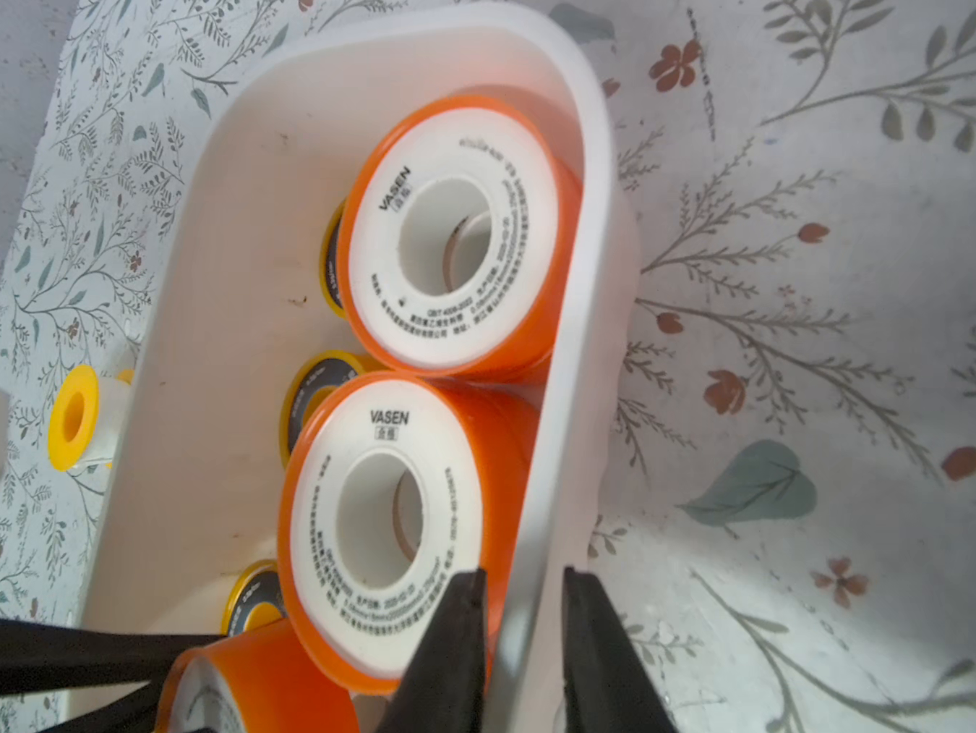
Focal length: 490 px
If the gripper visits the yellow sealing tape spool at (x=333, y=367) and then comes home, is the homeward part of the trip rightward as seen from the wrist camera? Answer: yes
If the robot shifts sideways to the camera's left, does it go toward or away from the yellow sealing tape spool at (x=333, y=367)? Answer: toward
